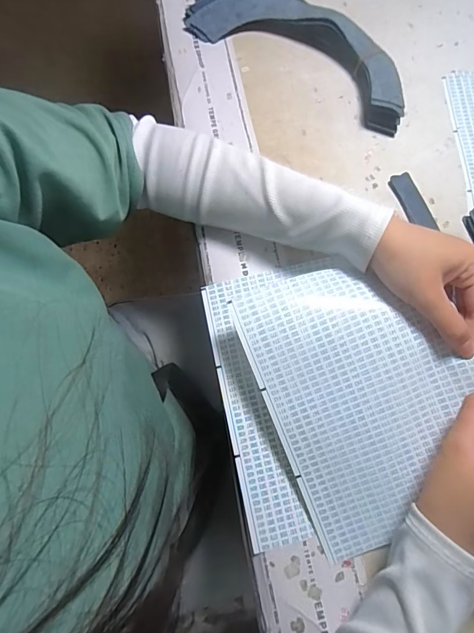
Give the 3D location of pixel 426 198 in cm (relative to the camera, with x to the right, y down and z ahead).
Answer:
(17.6, -11.0, 35.9)

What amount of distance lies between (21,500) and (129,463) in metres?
0.070

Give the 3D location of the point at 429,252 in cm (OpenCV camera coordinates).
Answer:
(13.0, -4.4, 26.6)

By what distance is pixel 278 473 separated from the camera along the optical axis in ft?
1.063

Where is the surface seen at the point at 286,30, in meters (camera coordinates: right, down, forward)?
(0.052, -0.300, 0.395)

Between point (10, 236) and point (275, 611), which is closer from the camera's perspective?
point (10, 236)

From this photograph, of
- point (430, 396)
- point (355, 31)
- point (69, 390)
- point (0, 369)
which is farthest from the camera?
point (355, 31)

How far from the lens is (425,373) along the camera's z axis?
28.9 cm

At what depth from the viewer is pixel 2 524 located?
17.9 cm

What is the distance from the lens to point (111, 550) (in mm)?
218

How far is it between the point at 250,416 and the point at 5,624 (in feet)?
0.630

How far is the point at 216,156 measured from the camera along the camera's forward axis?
315 millimetres

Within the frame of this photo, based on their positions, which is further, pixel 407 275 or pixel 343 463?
pixel 343 463

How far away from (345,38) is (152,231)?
0.995m

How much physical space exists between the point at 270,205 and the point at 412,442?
7.89 inches

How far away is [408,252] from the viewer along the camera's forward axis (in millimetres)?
268

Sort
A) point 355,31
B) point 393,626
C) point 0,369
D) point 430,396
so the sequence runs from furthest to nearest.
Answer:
point 355,31, point 430,396, point 393,626, point 0,369

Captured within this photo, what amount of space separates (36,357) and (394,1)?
19.69 inches

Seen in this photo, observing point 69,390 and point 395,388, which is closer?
point 69,390

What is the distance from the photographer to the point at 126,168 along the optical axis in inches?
12.53

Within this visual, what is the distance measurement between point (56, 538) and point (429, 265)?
25.3cm

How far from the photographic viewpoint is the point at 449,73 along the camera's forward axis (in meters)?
0.390

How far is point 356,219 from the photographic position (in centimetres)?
27.6
